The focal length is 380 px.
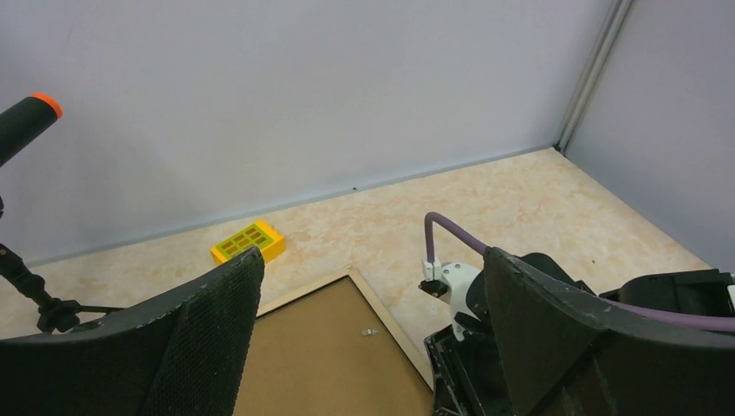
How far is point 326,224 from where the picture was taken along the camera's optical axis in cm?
68.7

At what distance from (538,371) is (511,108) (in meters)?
0.80

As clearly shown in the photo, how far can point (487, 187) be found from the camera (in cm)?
78.6

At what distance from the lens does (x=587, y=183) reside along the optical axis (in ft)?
2.65

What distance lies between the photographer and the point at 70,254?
61.9 cm

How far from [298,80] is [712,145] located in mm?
728

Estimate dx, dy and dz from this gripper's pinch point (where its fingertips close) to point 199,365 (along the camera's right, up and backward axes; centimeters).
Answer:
(-4.4, -2.0, 5.6)

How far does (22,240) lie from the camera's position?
58.7 centimetres

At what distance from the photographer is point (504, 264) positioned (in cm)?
12.3

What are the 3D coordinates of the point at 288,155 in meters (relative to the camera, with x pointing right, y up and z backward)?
(-0.154, 0.095, -0.676)

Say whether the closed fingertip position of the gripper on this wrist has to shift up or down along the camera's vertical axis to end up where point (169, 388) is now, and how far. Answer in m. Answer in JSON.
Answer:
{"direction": "down", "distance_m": 0.019}

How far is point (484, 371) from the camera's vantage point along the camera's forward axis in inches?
13.20

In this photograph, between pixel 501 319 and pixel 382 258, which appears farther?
pixel 382 258

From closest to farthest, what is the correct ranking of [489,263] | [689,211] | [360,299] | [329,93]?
[489,263], [360,299], [329,93], [689,211]

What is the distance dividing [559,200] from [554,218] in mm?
64

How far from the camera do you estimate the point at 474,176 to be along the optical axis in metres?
0.81

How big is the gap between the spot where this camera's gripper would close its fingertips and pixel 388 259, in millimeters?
485

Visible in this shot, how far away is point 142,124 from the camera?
0.55 metres

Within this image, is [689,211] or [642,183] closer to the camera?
[689,211]

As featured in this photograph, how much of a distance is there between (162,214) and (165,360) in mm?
661

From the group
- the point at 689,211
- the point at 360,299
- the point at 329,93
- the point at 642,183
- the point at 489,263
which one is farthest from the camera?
the point at 642,183

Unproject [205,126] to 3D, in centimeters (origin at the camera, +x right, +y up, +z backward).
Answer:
(-26.3, 12.8, -58.5)

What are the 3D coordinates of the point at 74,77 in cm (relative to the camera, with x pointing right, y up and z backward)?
(-38.8, 17.0, -48.1)

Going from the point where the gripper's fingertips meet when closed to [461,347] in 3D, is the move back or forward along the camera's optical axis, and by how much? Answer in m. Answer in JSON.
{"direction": "forward", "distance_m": 0.194}

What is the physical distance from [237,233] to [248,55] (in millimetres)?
276

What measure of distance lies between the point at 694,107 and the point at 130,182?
3.216ft
